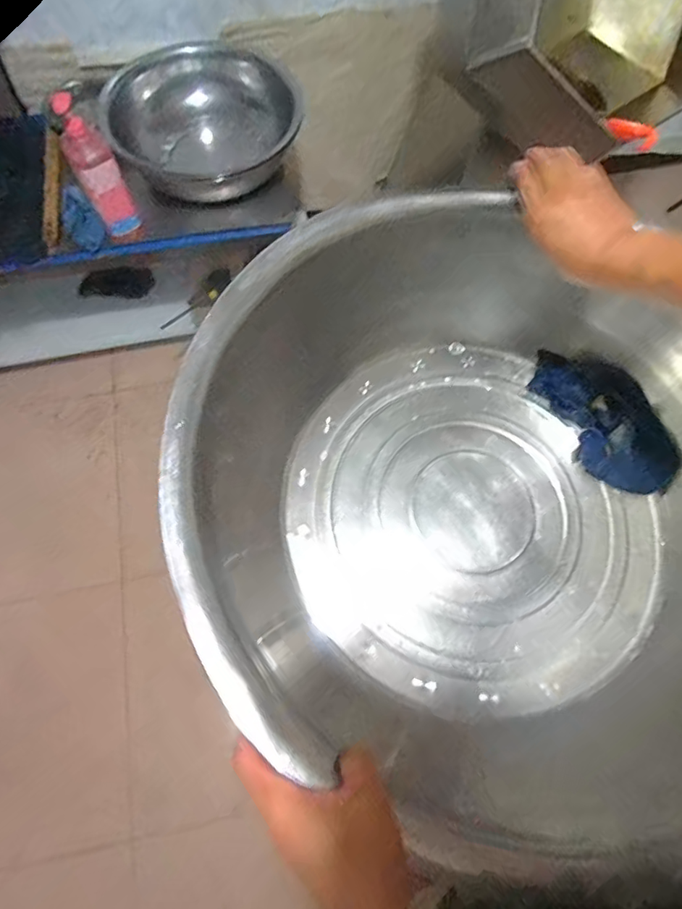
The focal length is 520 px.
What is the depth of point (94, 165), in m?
1.019
